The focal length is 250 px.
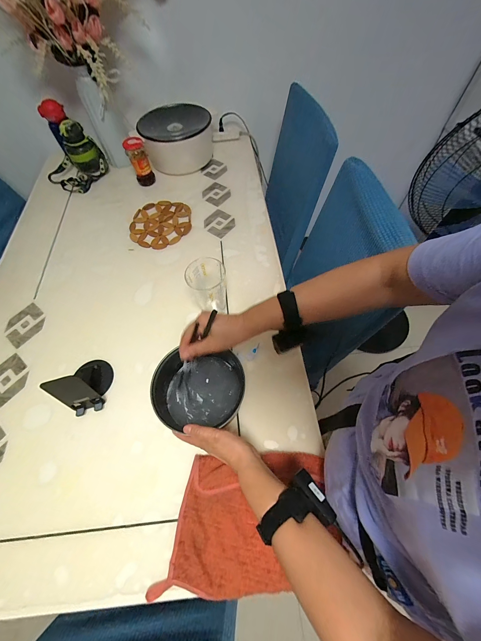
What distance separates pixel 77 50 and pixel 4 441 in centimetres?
105.7

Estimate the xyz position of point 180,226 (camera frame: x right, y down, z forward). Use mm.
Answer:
(-197, -308, 828)

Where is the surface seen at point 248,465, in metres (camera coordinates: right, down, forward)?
(0.011, 0.207, 0.361)

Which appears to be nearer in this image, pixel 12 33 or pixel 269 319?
pixel 269 319

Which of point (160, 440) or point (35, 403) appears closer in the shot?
point (160, 440)

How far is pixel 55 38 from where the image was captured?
2.333 feet

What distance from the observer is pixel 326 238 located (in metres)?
0.85

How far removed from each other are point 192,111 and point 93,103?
14.83 inches

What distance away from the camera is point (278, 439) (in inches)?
19.45

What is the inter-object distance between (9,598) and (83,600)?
0.12 metres

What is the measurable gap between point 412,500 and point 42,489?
0.61 m

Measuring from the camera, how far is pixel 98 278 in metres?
0.72

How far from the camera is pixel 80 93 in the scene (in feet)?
2.86

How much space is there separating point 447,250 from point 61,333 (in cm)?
76.5

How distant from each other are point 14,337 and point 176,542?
2.011 feet

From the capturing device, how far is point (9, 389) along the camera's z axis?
571 millimetres

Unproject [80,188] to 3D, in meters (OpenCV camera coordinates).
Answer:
(-0.609, -0.501, 0.963)

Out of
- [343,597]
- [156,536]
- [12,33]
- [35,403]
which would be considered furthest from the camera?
[12,33]

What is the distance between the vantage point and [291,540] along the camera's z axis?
28.2 centimetres

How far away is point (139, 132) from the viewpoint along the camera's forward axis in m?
0.93

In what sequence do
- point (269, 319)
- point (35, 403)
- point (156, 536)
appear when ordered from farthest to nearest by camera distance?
point (35, 403) → point (156, 536) → point (269, 319)

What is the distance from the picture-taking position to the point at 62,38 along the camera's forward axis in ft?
2.33

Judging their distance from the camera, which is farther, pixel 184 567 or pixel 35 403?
pixel 35 403
